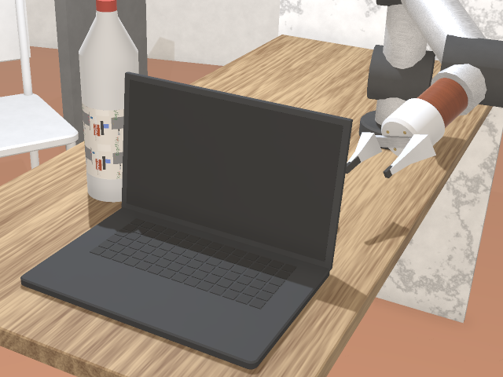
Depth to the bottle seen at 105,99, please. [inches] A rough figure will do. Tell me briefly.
I'd estimate 44 inches.
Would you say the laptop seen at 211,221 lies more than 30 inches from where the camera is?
Yes.
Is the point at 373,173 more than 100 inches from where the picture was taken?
No.
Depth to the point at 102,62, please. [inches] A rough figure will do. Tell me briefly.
Maybe 43 inches.
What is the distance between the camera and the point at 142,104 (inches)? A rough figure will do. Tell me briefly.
Around 43 inches.
